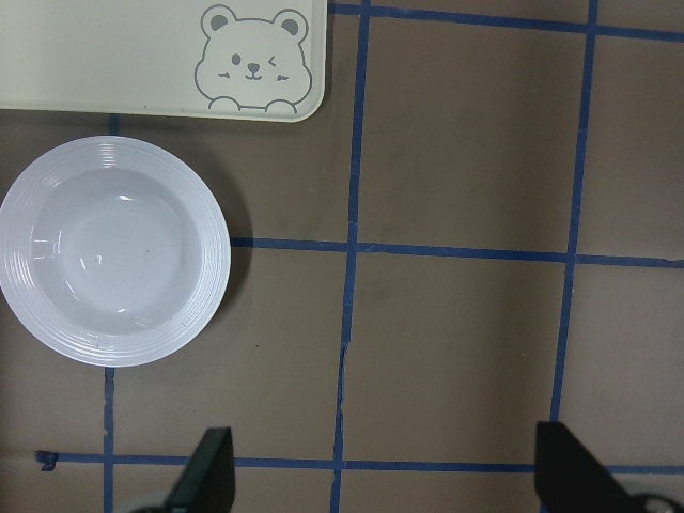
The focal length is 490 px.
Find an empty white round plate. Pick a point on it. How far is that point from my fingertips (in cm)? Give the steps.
Where the fingertips would meet: at (381, 439), depth ≈ 16.0 cm
Empty white round plate: at (112, 251), depth ≈ 49.6 cm
Forward = object depth - fingertip depth = 49.6 - 16.0 = 33.6 cm
Right of the fingertips ≈ -24.8 cm
Down from the fingertips ≈ -6.2 cm
Total distance = √(forward² + right² + down²) = √(33.6² + (-24.8)² + (-6.2)²) = 42.2 cm
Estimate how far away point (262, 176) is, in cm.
50.3
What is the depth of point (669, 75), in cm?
51.8
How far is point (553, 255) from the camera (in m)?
0.530
